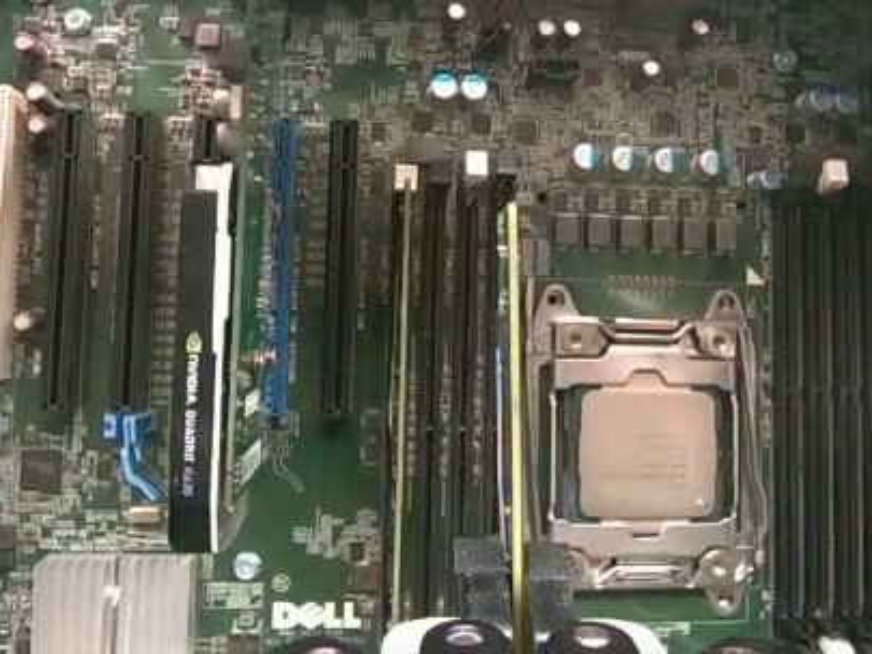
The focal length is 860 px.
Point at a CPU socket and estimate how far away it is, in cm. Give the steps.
Pixel: (644, 414)
Edge pixels: (648, 319), (648, 588)
Size in pixels = 588 − 319 = 269 px
True size ≈ 8.3 cm
Distance from the camera = focal length × true size ÷ size in pixels = 860 × 8.3 ÷ 269 = 26.5 cm
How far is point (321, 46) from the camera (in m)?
0.270
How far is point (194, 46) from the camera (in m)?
0.266
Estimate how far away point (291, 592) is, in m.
0.256
